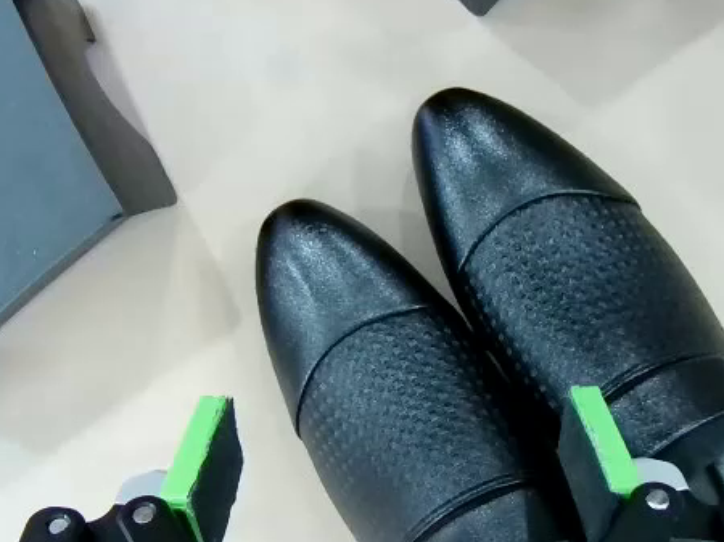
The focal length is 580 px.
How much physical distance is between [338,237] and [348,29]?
0.376 feet

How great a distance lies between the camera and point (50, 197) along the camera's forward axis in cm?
21.0

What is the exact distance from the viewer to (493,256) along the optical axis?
20.0 cm

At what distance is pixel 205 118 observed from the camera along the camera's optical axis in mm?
276

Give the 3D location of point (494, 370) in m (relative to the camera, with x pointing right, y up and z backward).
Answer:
(0.046, -0.036, -0.200)

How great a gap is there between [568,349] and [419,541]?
0.254ft

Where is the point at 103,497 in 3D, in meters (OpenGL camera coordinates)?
(-0.136, -0.119, -0.270)

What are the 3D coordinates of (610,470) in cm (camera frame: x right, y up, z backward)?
(4.7, -3.9, -10.1)

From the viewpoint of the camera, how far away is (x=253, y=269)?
266 mm

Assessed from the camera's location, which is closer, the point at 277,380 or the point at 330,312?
the point at 330,312

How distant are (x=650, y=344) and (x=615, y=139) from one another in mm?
114

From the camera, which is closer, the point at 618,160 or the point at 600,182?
the point at 600,182

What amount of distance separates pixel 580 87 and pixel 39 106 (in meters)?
0.238

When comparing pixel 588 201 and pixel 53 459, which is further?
pixel 53 459

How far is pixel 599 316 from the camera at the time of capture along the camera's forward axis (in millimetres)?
179

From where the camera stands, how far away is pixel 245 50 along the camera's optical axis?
27.6 cm

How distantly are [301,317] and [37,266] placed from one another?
110mm

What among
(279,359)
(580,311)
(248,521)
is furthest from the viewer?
(248,521)

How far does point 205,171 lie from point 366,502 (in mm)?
171

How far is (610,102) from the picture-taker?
24.4cm

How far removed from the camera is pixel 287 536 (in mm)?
253

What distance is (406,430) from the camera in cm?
18.7

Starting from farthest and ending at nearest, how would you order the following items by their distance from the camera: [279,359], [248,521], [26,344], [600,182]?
1. [26,344]
2. [248,521]
3. [279,359]
4. [600,182]
